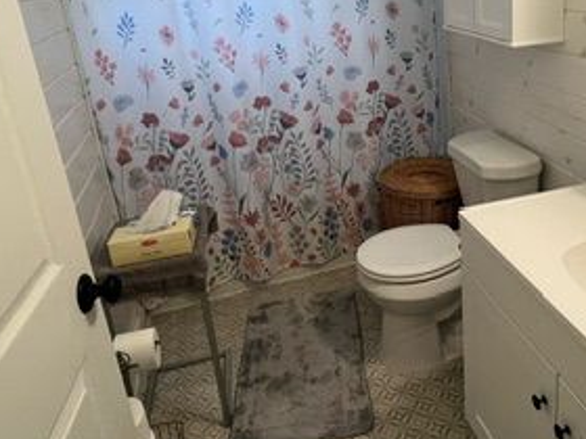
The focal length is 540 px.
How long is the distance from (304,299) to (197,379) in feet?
1.82

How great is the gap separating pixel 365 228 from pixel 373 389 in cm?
86

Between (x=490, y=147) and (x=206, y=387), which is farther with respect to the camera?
(x=206, y=387)

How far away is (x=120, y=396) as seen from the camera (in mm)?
1225

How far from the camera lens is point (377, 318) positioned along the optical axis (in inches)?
92.5

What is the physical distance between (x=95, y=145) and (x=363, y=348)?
131 cm

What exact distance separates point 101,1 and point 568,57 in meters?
1.70

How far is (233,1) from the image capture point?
2157 millimetres

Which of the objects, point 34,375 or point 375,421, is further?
point 375,421

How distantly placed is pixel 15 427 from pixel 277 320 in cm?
169

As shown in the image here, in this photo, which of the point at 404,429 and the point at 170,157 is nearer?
the point at 404,429

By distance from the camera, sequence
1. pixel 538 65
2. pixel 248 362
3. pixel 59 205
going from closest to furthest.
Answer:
pixel 59 205 < pixel 538 65 < pixel 248 362

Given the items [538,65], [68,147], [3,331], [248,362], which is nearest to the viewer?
[3,331]

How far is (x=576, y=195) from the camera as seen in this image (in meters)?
1.36

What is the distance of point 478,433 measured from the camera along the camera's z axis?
165 cm

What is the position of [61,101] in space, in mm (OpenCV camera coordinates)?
(-736, -414, 1940)

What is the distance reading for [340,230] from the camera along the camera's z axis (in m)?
2.65

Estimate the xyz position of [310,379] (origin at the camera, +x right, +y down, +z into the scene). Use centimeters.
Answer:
(10, 56, 213)

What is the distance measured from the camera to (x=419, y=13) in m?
2.24

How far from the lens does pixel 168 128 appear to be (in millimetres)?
2337

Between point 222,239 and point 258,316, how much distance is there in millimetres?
378

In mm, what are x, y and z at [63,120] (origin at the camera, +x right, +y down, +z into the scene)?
(-720, -349, 1930)

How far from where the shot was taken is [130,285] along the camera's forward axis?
6.24ft
